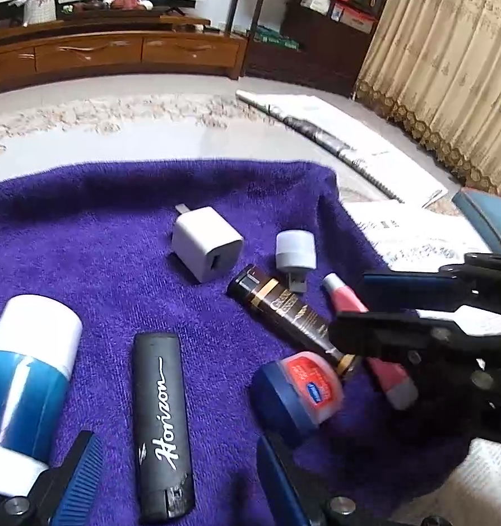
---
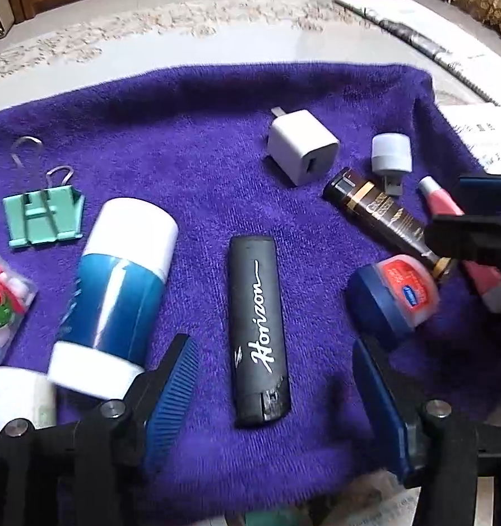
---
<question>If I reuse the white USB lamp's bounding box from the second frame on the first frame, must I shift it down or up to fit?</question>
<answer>down</answer>
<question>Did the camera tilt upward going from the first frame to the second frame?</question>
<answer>no</answer>
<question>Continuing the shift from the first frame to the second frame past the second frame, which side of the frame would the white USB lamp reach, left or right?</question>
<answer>right</answer>
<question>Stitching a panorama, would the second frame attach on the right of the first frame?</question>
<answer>no</answer>
